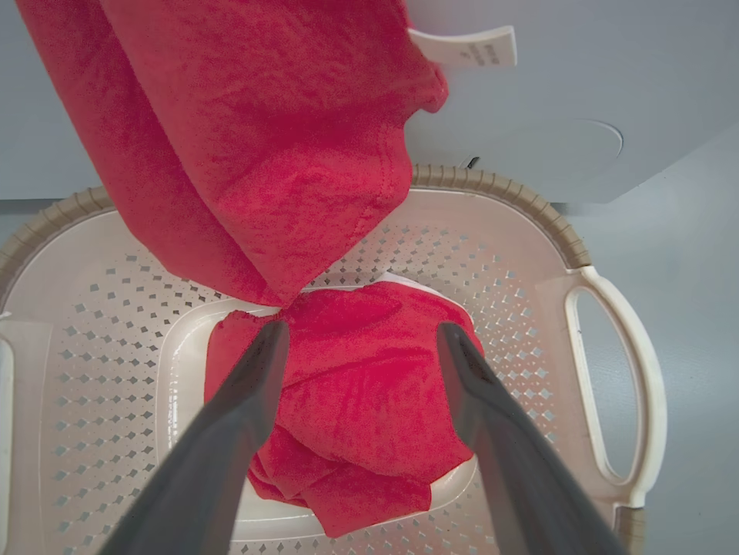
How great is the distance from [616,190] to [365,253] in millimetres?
219

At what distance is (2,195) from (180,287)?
0.143 m

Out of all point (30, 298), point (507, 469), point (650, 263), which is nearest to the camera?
point (507, 469)

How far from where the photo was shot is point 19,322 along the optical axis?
16.9 centimetres

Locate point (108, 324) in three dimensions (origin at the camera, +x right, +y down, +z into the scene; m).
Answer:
(-0.154, 0.028, 0.221)

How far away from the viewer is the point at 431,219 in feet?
0.650

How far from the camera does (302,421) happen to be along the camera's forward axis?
0.656 ft

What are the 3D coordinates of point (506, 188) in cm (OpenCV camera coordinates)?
(6.2, -4.0, 16.9)

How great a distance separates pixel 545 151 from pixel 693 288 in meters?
0.240

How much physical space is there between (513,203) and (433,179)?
0.124 feet

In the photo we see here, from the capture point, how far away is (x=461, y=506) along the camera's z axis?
0.231m

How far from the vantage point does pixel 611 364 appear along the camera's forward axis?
31.3 centimetres

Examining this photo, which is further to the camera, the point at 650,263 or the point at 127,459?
the point at 650,263

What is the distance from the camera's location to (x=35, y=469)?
17.6 cm

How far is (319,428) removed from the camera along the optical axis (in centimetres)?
19.9

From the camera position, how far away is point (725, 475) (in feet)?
0.990

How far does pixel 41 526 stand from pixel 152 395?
0.301 feet

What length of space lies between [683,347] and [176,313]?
418 mm

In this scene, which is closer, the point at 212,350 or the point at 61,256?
the point at 61,256

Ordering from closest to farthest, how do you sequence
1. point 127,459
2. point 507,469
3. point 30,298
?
1. point 507,469
2. point 30,298
3. point 127,459

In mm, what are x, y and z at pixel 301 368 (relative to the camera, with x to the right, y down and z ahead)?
(-37, 50, 206)

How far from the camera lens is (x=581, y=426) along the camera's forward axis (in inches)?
6.66

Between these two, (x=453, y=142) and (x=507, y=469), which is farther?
(x=453, y=142)
